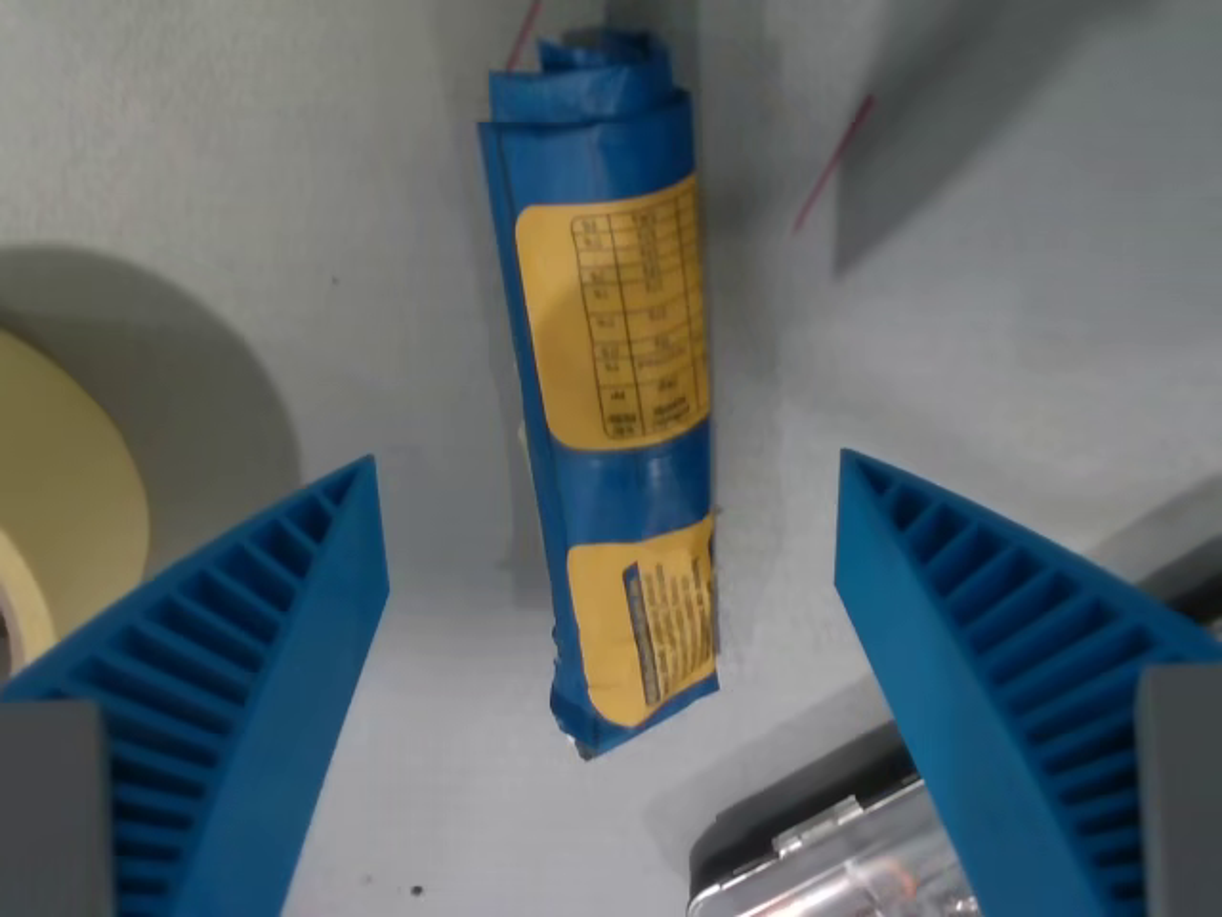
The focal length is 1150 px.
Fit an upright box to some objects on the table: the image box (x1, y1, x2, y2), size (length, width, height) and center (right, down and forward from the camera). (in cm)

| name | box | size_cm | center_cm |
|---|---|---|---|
| blue wrapped package | [479, 31, 718, 755] | [14.8, 3.8, 3.1] | [0.1, -0.8, 24.0] |

